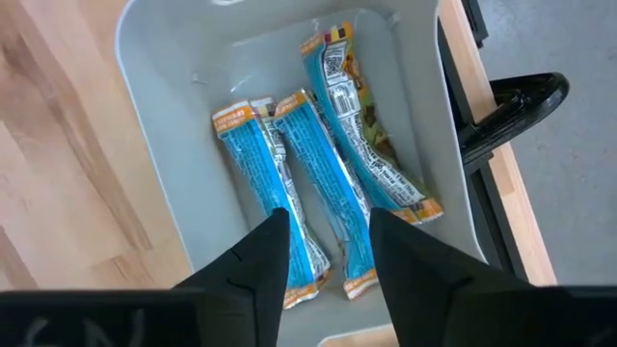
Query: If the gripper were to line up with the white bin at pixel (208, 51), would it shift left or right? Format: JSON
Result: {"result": "left"}
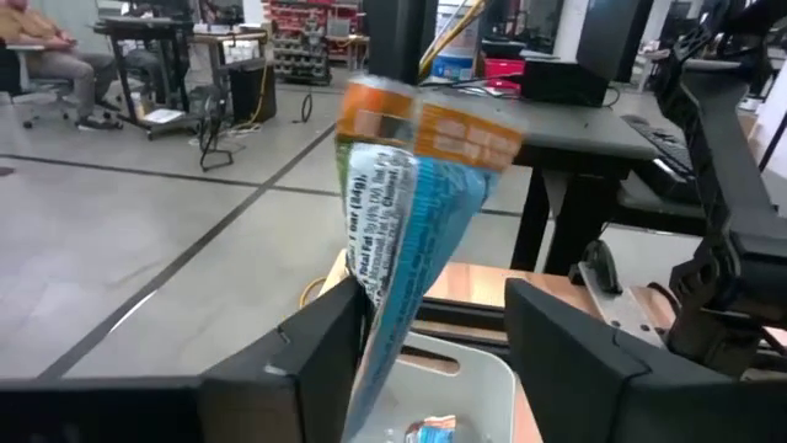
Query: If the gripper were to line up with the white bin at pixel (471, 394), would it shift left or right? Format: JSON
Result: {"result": "right"}
